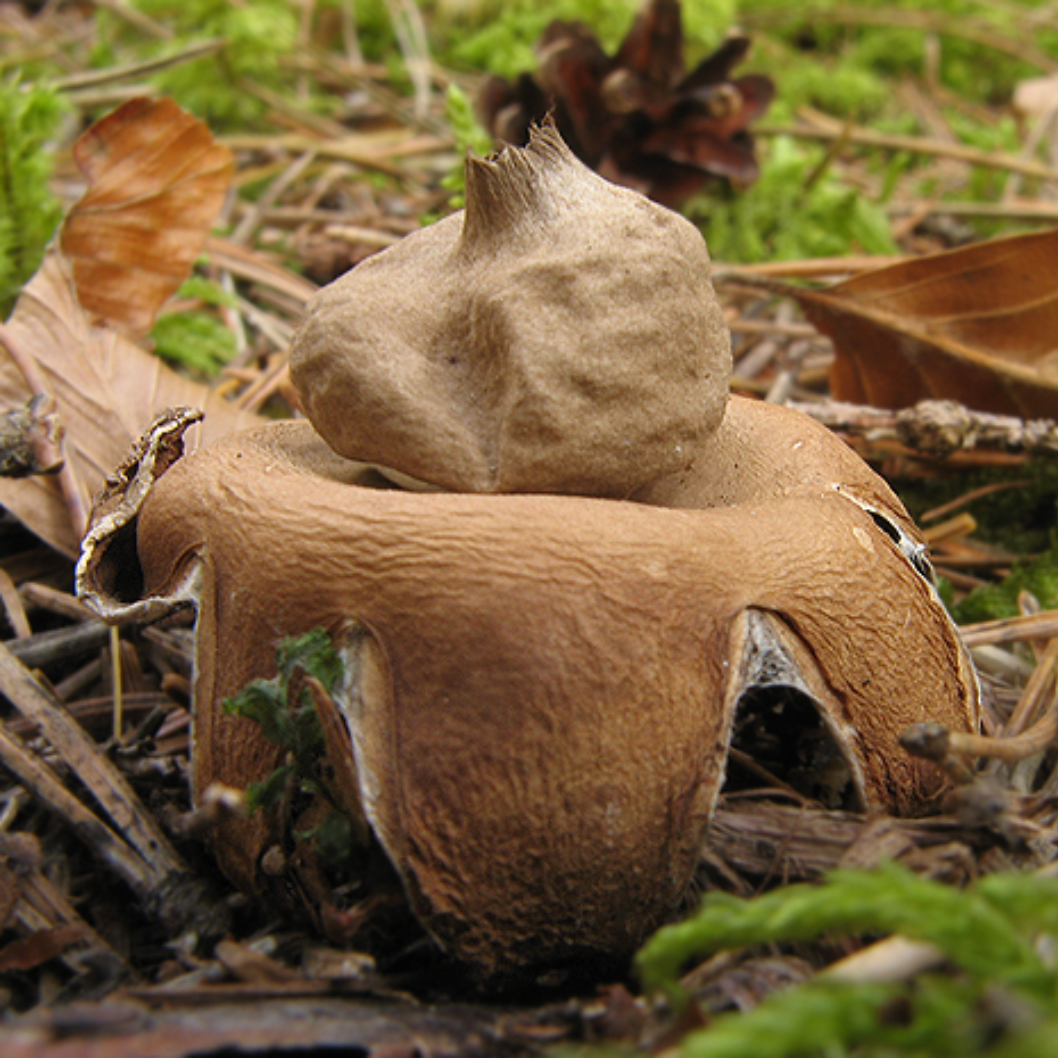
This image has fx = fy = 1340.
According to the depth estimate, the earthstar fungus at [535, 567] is 4.0 inches from the camera.
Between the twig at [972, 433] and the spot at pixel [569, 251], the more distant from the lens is the twig at [972, 433].
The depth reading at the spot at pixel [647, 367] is 4.5 inches.
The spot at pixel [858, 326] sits 6.6 inches from the camera.
